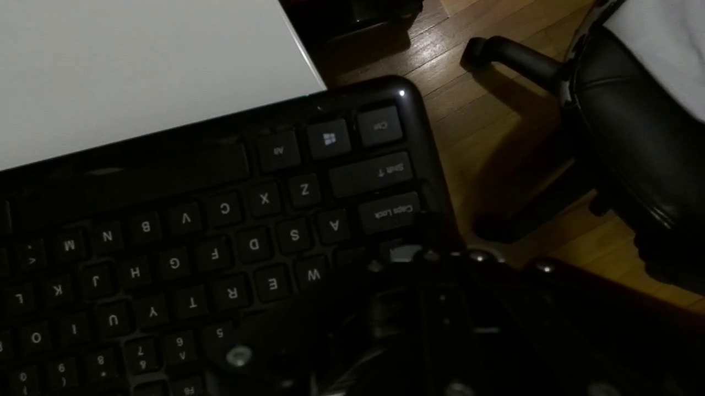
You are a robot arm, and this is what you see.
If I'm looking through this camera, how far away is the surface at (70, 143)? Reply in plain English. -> The camera sees the surface at (70, 143) at a depth of 21 centimeters.
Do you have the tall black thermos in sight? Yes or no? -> No.
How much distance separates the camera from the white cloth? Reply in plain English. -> The distance from the camera to the white cloth comes out to 45 centimeters.
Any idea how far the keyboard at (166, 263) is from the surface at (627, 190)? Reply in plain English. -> The 3D distance between the keyboard at (166, 263) and the surface at (627, 190) comes to 49 centimeters.
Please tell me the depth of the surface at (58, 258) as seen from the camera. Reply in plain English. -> The z-distance from the camera to the surface at (58, 258) is 19 centimeters.
